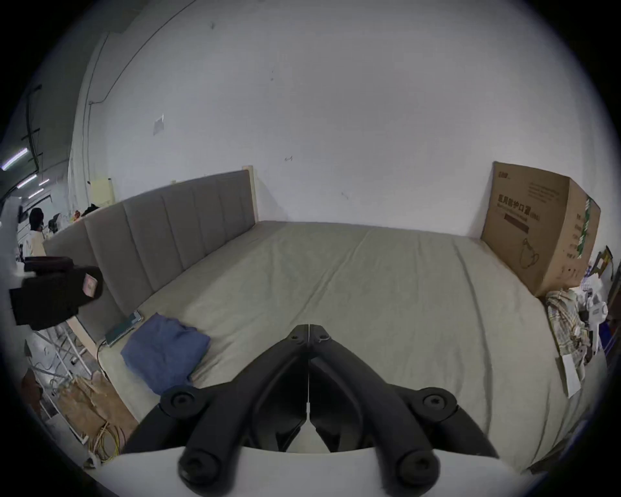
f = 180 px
Input: Is the spot at pixel (249, 191) or is the spot at pixel (367, 311) the farther one from the camera? Tell me briefly.
Output: The spot at pixel (249, 191), by depth.
Input: Is the spot at pixel (459, 320) at a shallower depth than the spot at pixel (154, 181)? Yes or no?
Output: yes
Input: Which one is deeper in the image, the spot at pixel (237, 294) or the spot at pixel (279, 196)? Tell me briefly.
Output: Looks like the spot at pixel (279, 196).
Input: Depth to the spot at pixel (233, 357), please. (Unit: millimetres) Answer in a sentence.
Output: It's 330 mm away.
Input: So how far is the spot at pixel (279, 196) from the spot at pixel (233, 357) (millimetres)? Answer in a sentence.
Output: It's about 990 mm.
Input: If I drew a straight line from the spot at pixel (367, 311) to the spot at pixel (237, 294), how long would it be (millimetres)? Tell me briefly.
Output: Looks like 384 mm.
